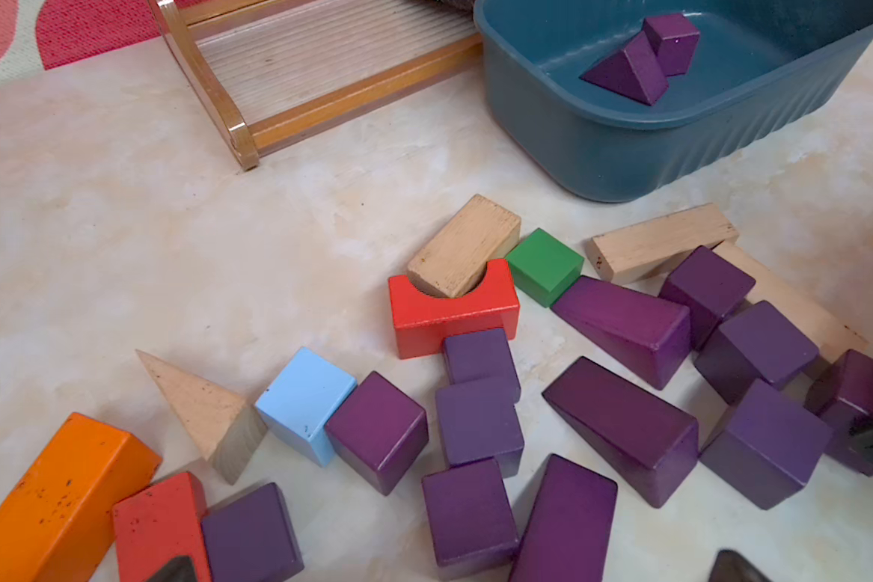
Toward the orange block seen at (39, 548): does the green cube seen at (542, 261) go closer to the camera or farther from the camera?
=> closer
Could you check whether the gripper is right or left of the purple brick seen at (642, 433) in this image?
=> left
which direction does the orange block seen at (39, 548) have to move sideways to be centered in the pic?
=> right
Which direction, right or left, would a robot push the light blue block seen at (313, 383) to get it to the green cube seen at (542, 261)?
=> right
